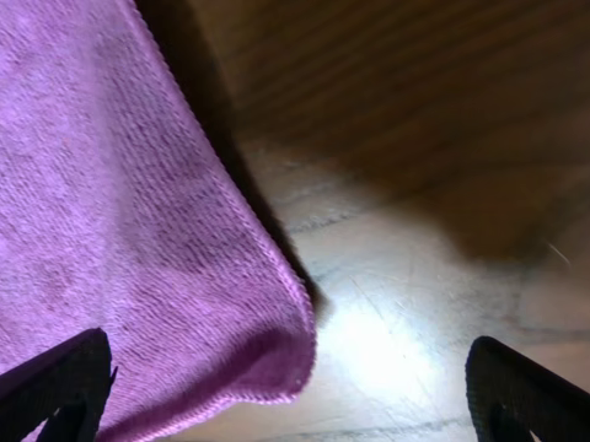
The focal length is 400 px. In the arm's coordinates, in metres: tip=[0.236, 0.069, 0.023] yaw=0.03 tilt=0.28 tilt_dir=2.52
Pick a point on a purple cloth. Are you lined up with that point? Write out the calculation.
Purple cloth: at (78, 226)
Going straight down, the gripper lands at: (308, 306)
Error right in the image ~ -0.086 m
Error up in the image ~ 0.019 m
Image right, in the arm's axes = (cos(yaw), sin(yaw)) = (cos(0.03), sin(0.03)) = (1.000, 0.030)
Image up, in the arm's axes = (-sin(yaw), cos(yaw)) = (-0.030, 1.000)
Move = error right * image right + error up * image up = -0.086 * (1.000, 0.030) + 0.019 * (-0.030, 1.000) = (-0.087, 0.016) m
Target = tip + move = (0.236, 0.069) + (-0.087, 0.016) = (0.149, 0.085) m
Length of the move = sqrt((-0.087)**2 + 0.016**2) = 0.088 m
Lined up (within 0.02 m)? 0.088 >= 0.02, so no
